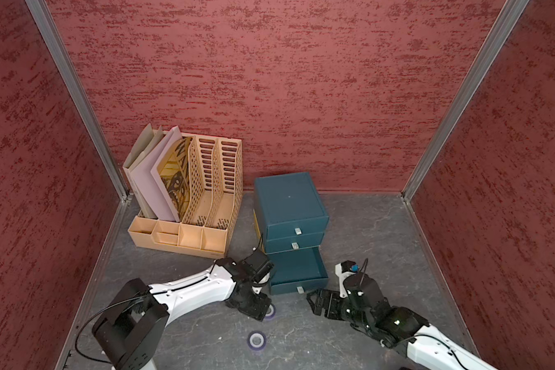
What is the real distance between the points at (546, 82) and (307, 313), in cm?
82.5
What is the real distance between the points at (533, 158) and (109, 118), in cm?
121.9
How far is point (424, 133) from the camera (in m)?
1.056
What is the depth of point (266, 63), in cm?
86.8
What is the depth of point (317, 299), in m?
0.733
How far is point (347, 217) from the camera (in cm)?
115.9
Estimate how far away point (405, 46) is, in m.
0.833
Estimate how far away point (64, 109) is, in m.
0.891
